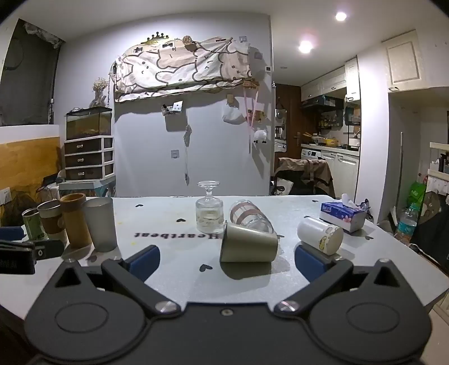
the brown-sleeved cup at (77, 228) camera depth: 39.1 cm
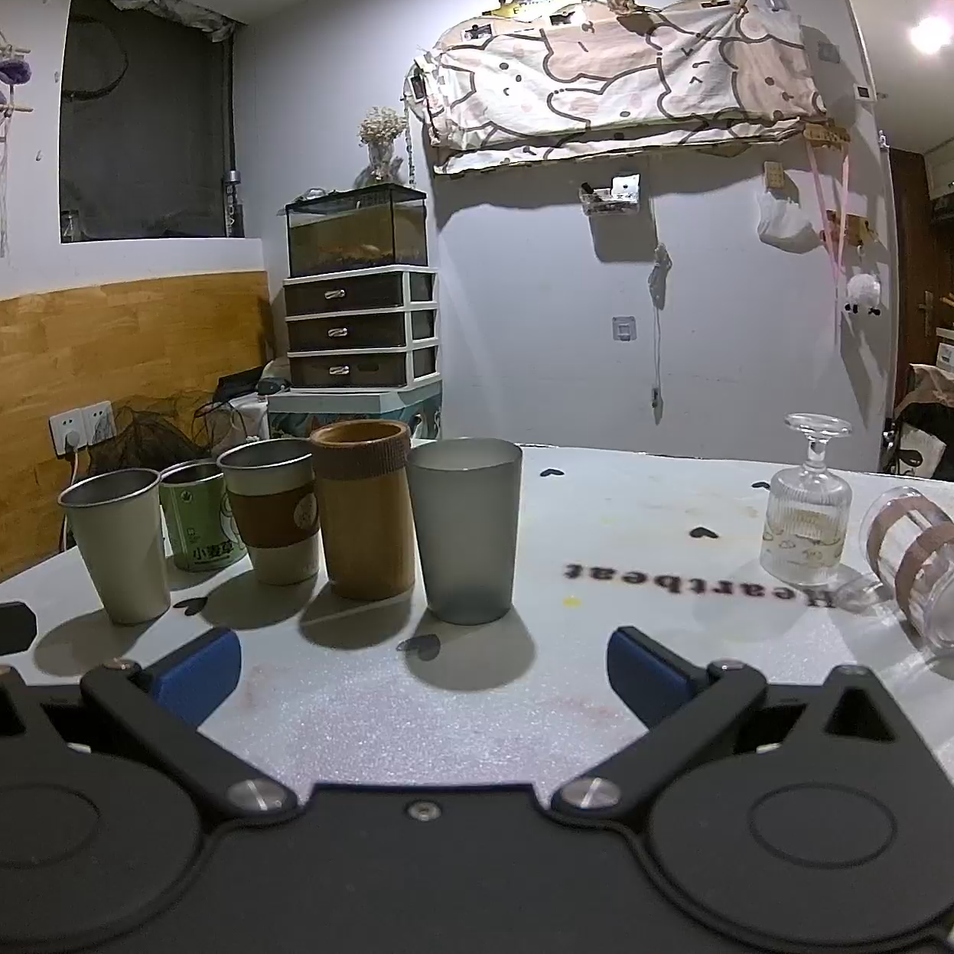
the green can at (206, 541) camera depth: 46.1 cm
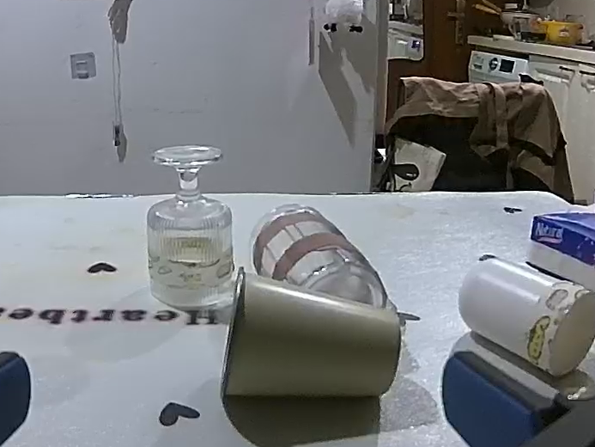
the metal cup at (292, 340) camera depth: 35.9 cm
